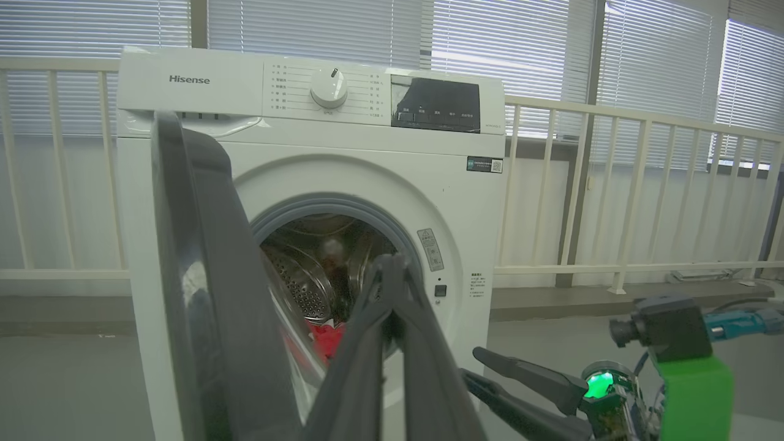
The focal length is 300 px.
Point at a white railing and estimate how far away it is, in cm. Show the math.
Position in the image: (597, 236)
Edges: (634, 272), (652, 113)
Size in the image = sqrt((652 - 634)^2 + (272 - 113)^2) = 160 px
Physical size: about 88.0 cm
Distance = focal length * physical size / size in the image = 300 * 88.0 / 160 = 165.0 cm
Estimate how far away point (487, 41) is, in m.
1.500
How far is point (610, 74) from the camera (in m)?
1.624
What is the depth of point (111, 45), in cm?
114.6
